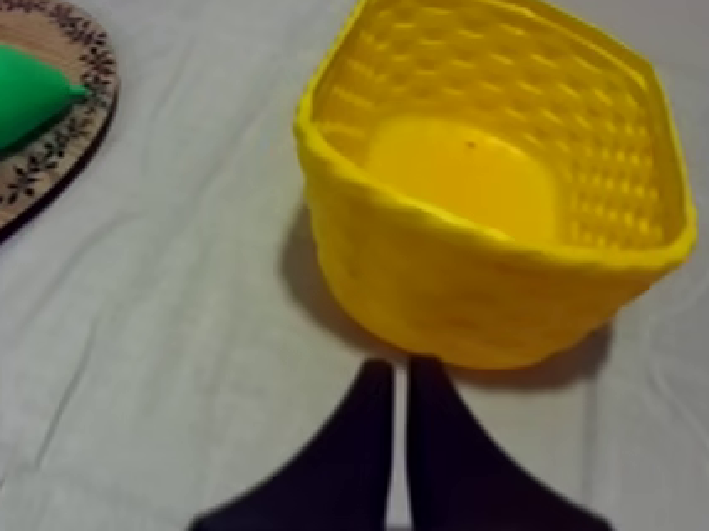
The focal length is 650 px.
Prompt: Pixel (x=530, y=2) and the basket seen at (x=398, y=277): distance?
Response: It comes to 21.4 cm.

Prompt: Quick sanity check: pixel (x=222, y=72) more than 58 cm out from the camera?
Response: No.

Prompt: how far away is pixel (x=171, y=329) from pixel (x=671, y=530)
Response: I'd say 25.9 cm.

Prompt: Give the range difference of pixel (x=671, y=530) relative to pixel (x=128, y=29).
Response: -17.4 cm, approximately.

